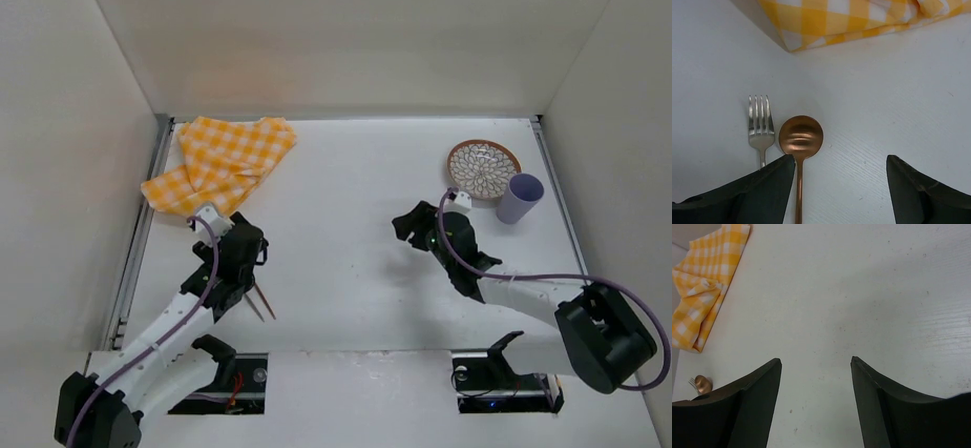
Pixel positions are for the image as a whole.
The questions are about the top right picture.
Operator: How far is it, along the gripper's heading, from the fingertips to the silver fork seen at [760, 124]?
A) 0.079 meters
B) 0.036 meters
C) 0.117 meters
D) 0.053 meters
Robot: A
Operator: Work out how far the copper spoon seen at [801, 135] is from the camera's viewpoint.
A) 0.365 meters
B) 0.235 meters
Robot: B
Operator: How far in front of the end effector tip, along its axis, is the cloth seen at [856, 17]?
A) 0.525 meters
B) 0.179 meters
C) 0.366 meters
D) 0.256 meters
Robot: B
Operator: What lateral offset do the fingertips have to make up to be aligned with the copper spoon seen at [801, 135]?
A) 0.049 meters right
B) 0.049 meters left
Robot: B
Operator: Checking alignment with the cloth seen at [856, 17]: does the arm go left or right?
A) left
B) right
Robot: B
